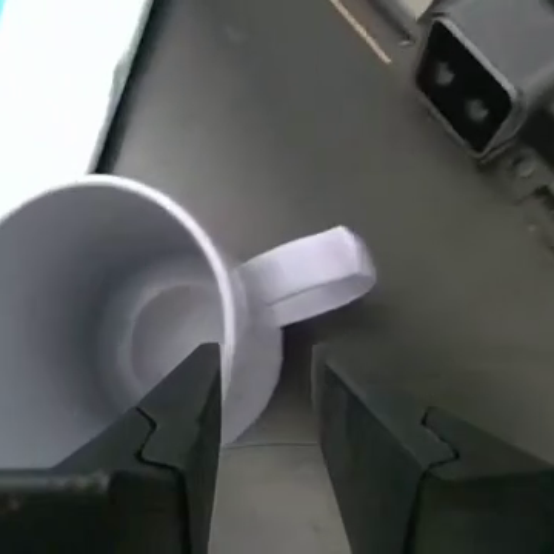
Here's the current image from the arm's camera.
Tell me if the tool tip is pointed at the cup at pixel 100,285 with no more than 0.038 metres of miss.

No

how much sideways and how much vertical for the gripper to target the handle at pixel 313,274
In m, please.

right by 0.012 and up by 0.015

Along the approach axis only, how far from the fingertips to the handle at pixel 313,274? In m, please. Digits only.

0.021

